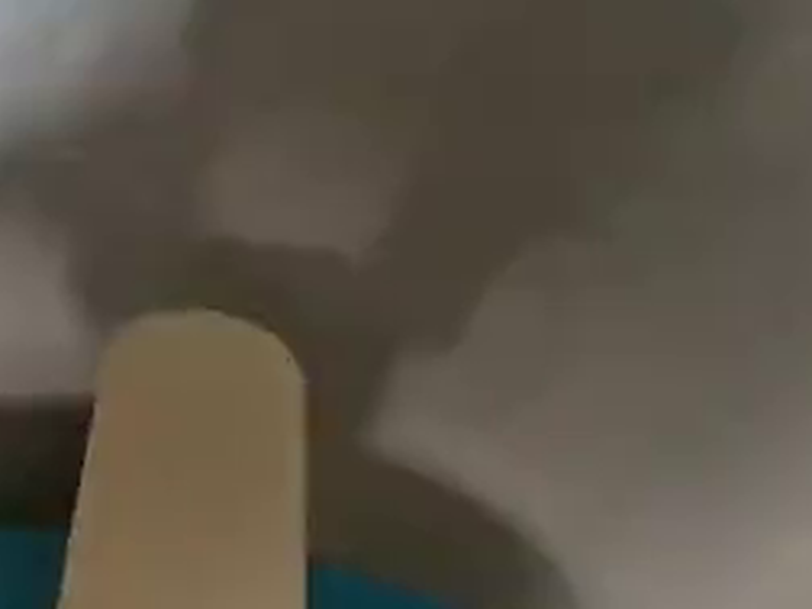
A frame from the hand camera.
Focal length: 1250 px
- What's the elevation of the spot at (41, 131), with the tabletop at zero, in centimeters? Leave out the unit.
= 0.0
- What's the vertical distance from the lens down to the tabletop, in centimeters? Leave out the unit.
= 15.4
